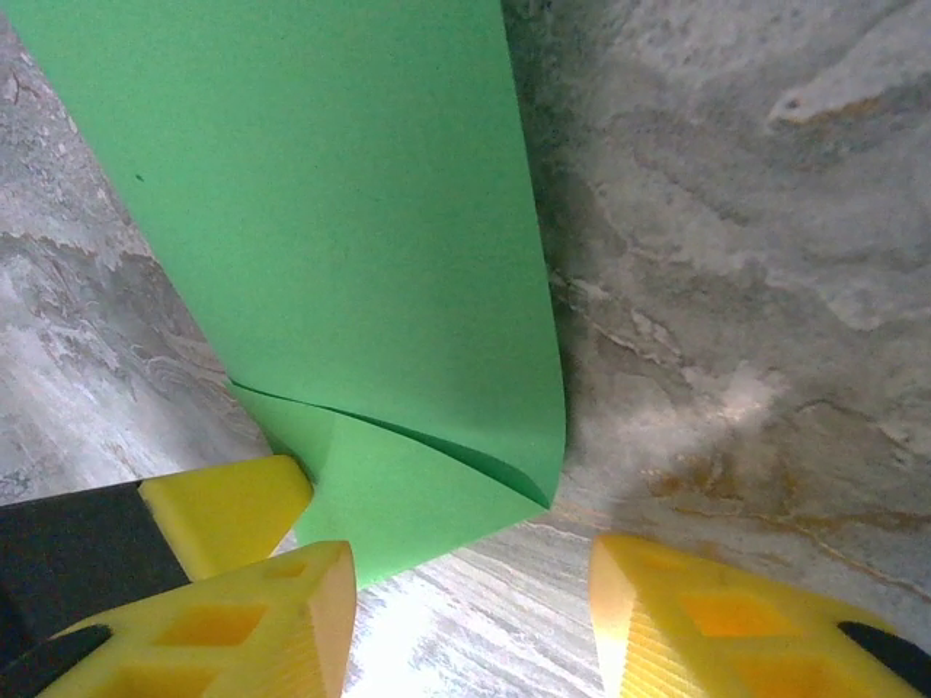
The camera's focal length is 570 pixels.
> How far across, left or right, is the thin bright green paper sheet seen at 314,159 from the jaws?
25 millimetres left
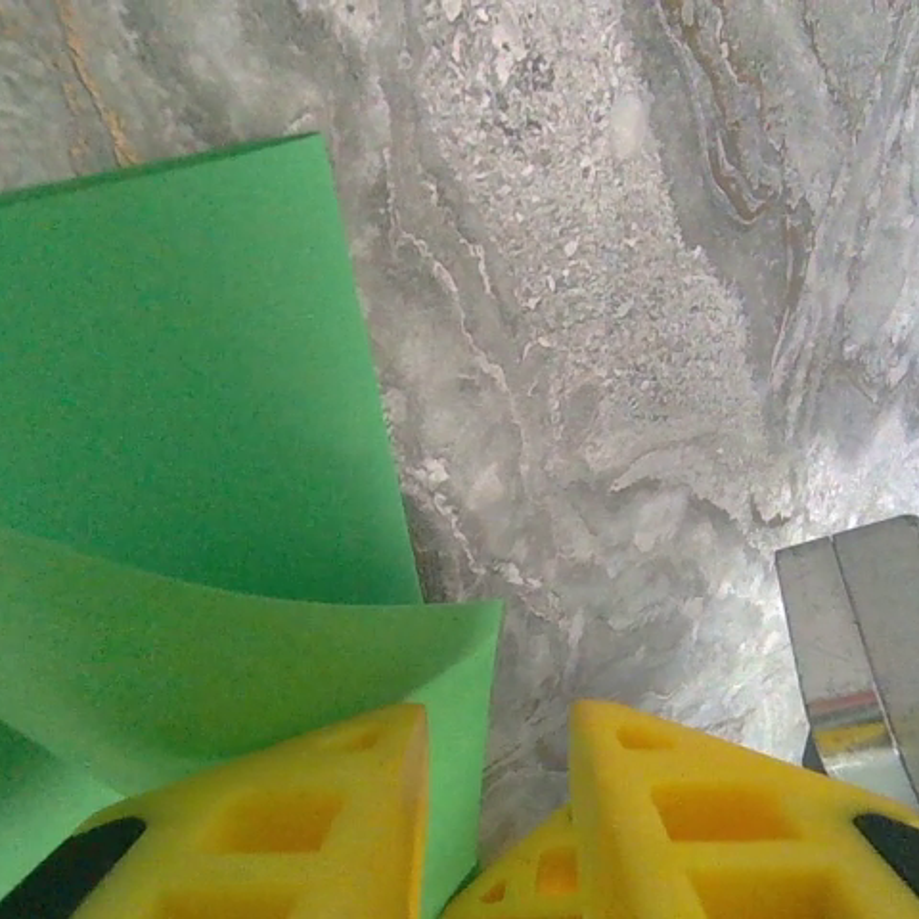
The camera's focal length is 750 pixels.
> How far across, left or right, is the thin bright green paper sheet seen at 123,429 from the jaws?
39 millimetres left
